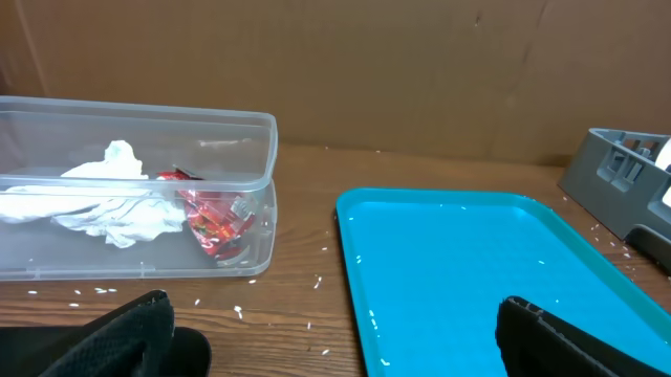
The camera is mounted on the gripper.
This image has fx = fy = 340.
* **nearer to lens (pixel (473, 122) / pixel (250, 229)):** pixel (250, 229)
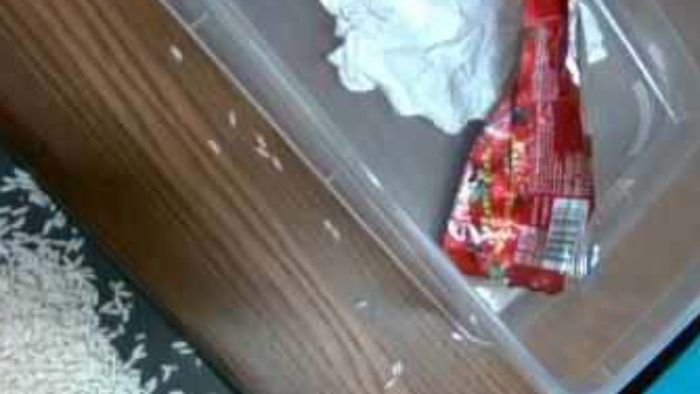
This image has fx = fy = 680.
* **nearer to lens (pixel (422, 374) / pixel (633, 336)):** pixel (633, 336)
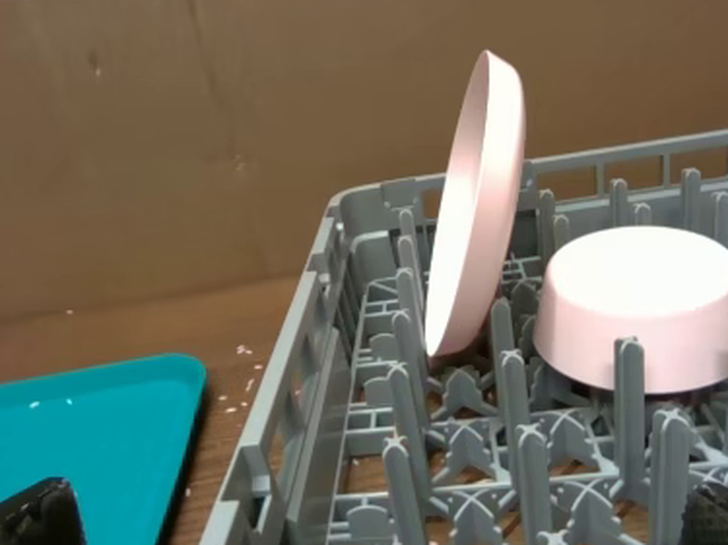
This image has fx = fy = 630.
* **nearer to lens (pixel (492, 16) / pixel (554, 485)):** pixel (554, 485)
